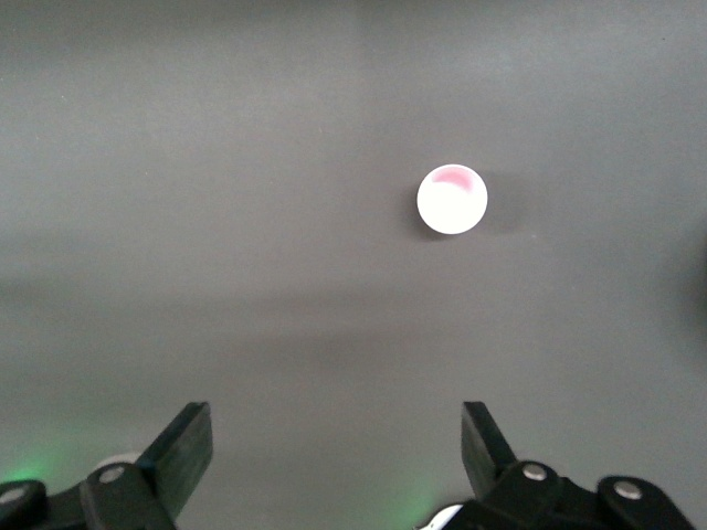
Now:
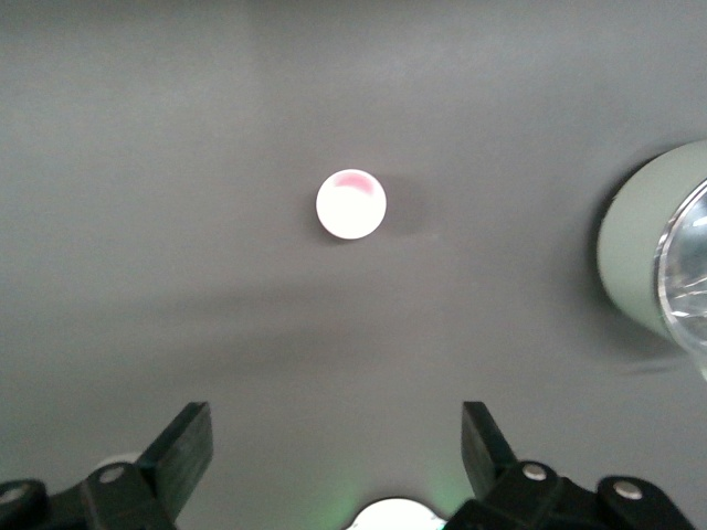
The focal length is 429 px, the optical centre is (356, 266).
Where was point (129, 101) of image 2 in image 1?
[243, 99]
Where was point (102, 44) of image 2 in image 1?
[223, 48]
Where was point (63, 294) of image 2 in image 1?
[175, 276]
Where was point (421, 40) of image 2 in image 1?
[531, 32]
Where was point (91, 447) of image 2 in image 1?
hidden
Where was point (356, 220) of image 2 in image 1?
[455, 216]
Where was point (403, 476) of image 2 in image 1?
hidden
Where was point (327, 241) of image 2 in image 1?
[424, 237]
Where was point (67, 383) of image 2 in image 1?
[173, 359]
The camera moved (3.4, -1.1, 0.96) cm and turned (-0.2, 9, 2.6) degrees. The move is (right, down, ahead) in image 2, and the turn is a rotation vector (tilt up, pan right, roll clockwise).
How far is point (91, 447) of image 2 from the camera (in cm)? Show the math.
Match in image 1: hidden, so can't triangulate
Estimated depth ≈ 66.4 cm
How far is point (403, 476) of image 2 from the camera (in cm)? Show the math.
Match in image 1: hidden, so can't triangulate
Estimated depth ≈ 66.8 cm
